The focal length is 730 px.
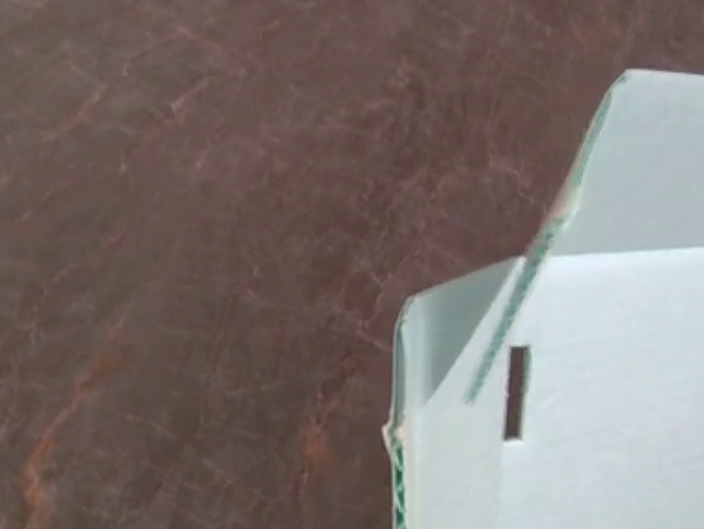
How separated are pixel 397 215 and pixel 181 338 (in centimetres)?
13.5

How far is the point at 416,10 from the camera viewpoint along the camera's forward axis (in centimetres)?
50.6

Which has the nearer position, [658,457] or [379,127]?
[658,457]

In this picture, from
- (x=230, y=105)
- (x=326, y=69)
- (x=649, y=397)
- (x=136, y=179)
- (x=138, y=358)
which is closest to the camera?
(x=649, y=397)

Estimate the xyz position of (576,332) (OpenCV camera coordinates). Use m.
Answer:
(0.045, 0.014, 0.144)

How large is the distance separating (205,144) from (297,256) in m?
0.085

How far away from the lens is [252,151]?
41.0 centimetres

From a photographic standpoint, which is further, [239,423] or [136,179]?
[136,179]

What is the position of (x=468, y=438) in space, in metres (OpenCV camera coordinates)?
(0.022, 0.033, 0.135)

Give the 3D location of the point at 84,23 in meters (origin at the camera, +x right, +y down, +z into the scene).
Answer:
(-0.154, -0.138, 0.444)

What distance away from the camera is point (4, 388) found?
312mm

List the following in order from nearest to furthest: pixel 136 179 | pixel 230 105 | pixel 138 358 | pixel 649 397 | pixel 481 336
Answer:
pixel 481 336 < pixel 649 397 < pixel 138 358 < pixel 136 179 < pixel 230 105

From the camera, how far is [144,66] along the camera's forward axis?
0.433 meters

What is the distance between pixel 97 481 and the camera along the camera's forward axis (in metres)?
0.295

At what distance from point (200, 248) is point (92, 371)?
8.1 centimetres

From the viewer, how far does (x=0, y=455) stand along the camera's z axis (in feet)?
0.970

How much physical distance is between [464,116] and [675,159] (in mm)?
332

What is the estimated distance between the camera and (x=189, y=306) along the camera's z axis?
34.9cm

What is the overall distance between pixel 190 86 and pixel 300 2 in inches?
4.22

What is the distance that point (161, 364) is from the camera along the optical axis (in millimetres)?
329

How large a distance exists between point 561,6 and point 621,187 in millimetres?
455

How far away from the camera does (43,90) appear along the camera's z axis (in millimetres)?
410

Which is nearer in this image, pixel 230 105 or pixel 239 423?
pixel 239 423
